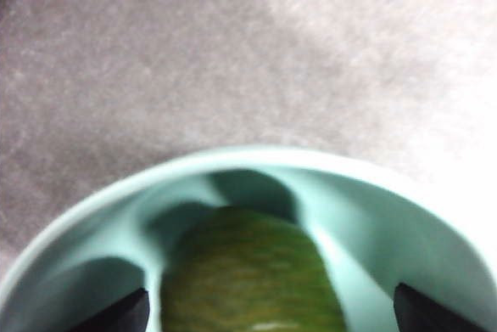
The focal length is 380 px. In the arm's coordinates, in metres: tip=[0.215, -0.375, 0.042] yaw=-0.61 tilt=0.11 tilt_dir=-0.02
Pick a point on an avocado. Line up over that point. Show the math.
Avocado: at (254, 319)
Spot straight below the gripper: (276, 296)
Offset right in the picture ~ -0.008 m
Offset up in the picture ~ 0.010 m, after correcting for the viewing angle (in raw pixels, the point is below the landing spot)
Picture right, in the arm's axes = (cos(yaw), sin(yaw)) = (cos(-0.61), sin(-0.61)) = (0.820, -0.573)
Picture up, in the arm's axes = (-sin(yaw), cos(yaw)) = (0.573, 0.820)
Move = offset right * picture right + offset up * picture up = -0.008 * (0.820, -0.573) + 0.010 * (0.573, 0.820) = (-0.001, 0.013) m
Target = tip + move = (0.215, -0.375) + (-0.001, 0.013) = (0.214, -0.362) m
Length of the move = sqrt((-0.001)**2 + 0.013**2) = 0.013 m
Already lined up (within 0.02 m)? 0.013 < 0.02, so yes
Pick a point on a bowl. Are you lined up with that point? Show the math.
Bowl: at (97, 211)
Spot straight below the gripper: (276, 296)
Offset right in the picture ~ -0.054 m
Offset up in the picture ~ 0.028 m
Picture right, in the arm's axes = (cos(yaw), sin(yaw)) = (cos(-0.61), sin(-0.61)) = (0.820, -0.573)
Picture up, in the arm's axes = (-sin(yaw), cos(yaw)) = (0.573, 0.820)
Move = offset right * picture right + offset up * picture up = -0.054 * (0.820, -0.573) + 0.028 * (0.573, 0.820) = (-0.028, 0.054) m
Target = tip + move = (0.215, -0.375) + (-0.028, 0.054) = (0.187, -0.321) m
Length of the move = sqrt((-0.028)**2 + 0.054**2) = 0.061 m
Lined up (within 0.02 m)? 0.061 >= 0.02, so no
